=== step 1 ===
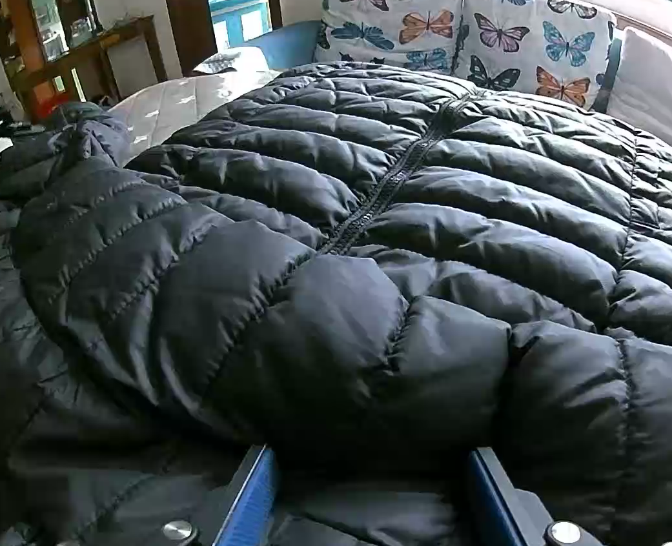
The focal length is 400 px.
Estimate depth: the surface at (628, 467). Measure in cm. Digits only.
8.2

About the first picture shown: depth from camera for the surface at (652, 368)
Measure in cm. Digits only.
9.8

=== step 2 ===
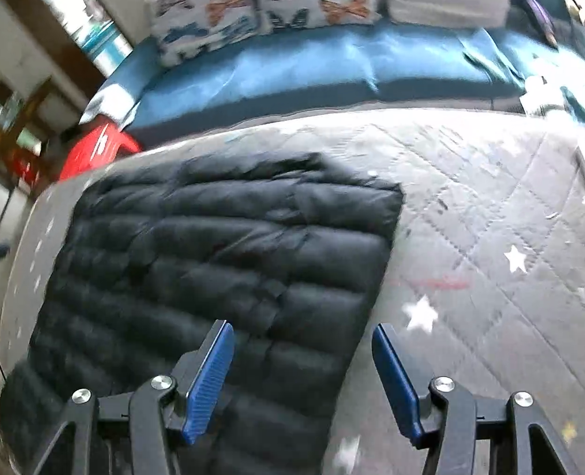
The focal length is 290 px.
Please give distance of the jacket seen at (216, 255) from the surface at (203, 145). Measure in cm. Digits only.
19.8

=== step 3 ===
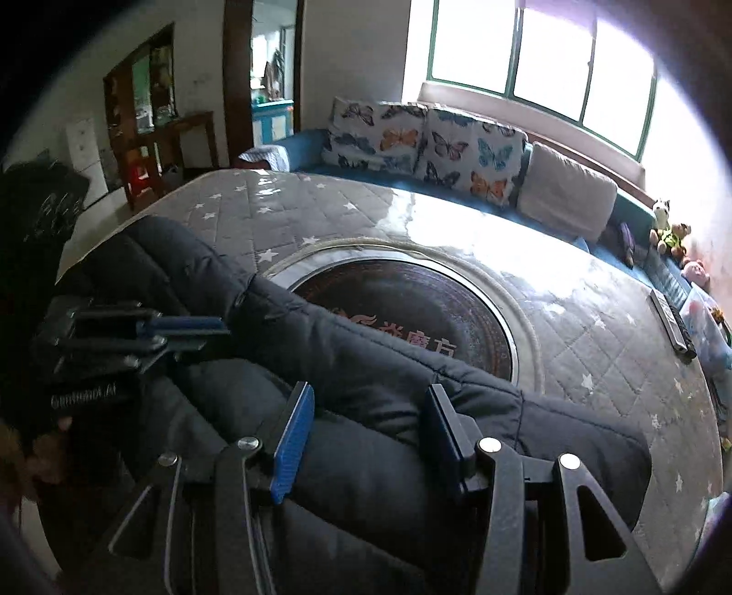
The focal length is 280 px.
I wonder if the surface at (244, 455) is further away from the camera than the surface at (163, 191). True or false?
False.

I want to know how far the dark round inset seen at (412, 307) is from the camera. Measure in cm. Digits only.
25.0

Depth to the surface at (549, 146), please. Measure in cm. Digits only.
158.4

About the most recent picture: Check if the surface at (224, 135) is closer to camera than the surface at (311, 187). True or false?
False.

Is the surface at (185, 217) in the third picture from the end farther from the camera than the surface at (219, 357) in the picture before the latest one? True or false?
True.

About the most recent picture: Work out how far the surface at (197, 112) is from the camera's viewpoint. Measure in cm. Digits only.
208.0

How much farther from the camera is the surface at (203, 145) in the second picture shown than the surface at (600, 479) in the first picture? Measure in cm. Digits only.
25.1

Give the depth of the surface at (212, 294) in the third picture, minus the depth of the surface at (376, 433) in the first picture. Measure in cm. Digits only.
6.9

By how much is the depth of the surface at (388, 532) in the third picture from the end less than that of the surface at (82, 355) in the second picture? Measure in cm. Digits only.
11.5

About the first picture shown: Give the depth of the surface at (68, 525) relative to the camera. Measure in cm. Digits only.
9.0

